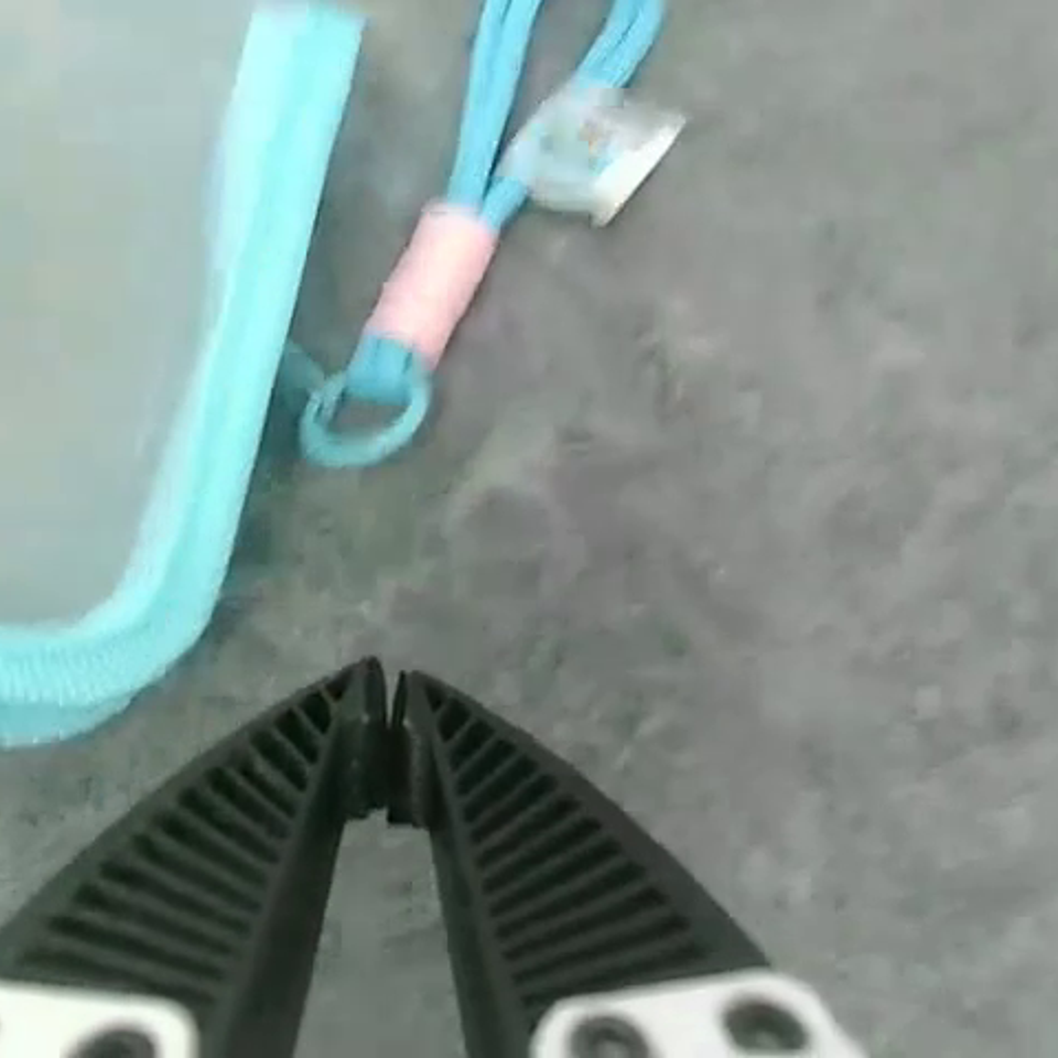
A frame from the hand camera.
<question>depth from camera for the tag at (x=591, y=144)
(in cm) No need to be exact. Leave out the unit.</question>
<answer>20</answer>
